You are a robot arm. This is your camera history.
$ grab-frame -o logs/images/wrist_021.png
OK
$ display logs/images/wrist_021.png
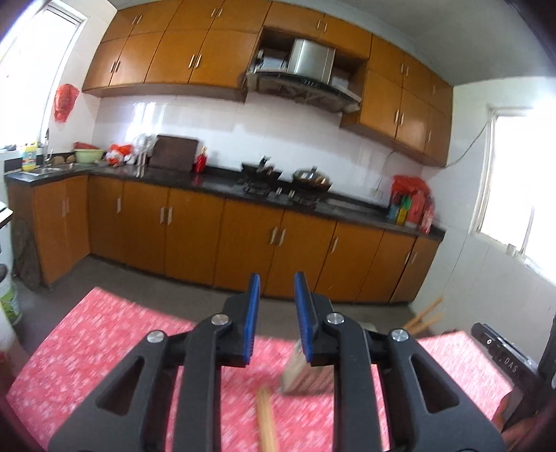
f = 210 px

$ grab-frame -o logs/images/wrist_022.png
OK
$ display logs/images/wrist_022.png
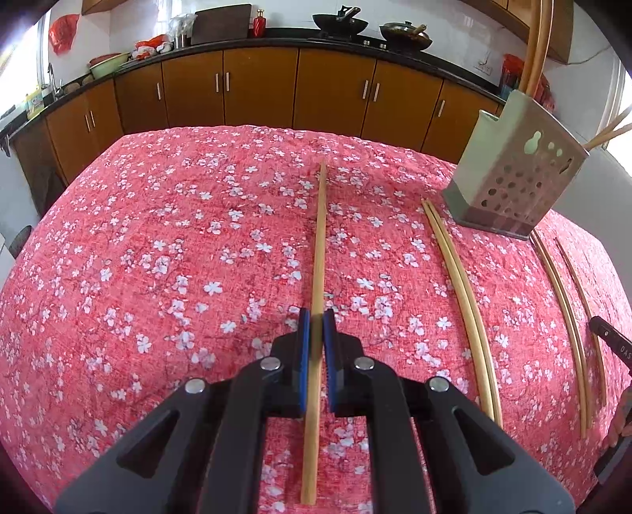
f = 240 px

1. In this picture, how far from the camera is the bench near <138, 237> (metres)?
0.15 m.
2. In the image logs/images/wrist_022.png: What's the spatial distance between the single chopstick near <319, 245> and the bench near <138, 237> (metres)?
0.14 m.
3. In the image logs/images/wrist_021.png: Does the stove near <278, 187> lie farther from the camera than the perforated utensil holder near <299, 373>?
Yes.
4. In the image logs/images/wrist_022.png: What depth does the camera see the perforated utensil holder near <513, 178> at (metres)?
0.16 m.
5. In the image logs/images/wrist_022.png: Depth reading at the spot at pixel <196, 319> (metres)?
0.12 m.
